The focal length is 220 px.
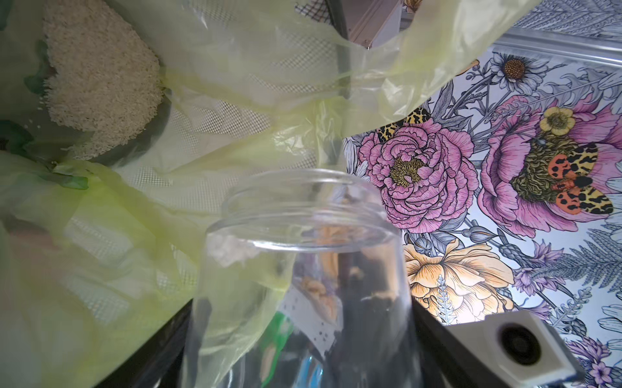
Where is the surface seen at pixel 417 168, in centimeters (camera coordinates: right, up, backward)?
(36.0, 5.7, -69.6)

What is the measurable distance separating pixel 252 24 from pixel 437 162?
0.679 m

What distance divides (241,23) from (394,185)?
684mm

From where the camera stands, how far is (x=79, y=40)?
8.20 inches

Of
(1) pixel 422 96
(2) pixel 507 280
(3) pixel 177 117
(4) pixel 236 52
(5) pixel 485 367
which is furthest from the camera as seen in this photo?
(2) pixel 507 280

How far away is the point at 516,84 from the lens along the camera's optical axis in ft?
1.841

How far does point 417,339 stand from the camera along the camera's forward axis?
79 millimetres

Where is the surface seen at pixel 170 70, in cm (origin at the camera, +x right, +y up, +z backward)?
(-16.5, 13.6, -26.8)

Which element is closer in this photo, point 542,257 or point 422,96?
point 422,96

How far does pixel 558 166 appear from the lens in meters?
0.537

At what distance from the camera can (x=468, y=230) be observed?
0.644 meters

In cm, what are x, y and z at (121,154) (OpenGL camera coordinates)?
(-23.3, 4.0, -27.8)

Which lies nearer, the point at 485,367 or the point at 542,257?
the point at 485,367

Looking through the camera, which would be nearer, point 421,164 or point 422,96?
point 422,96

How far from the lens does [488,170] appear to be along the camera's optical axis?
607 mm

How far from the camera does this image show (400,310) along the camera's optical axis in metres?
0.080

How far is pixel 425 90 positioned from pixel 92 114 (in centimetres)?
32.9

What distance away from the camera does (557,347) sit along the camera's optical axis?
0.136 metres

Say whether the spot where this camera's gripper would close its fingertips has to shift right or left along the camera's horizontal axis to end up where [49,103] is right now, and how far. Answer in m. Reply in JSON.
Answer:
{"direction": "left", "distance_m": 0.244}

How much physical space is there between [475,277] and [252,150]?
0.764 m

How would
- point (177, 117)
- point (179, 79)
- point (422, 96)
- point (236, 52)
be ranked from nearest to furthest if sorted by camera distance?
point (422, 96) < point (236, 52) < point (179, 79) < point (177, 117)

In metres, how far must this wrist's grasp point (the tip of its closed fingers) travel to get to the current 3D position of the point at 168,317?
0.109

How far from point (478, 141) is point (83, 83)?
81.5cm

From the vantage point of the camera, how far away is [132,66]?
25.0 centimetres

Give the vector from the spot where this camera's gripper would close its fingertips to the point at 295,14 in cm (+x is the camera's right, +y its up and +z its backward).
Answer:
(-0.5, 14.6, -3.2)

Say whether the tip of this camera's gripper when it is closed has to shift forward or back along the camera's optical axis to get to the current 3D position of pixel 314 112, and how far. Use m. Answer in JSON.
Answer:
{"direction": "forward", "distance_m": 0.080}

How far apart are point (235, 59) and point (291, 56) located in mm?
59
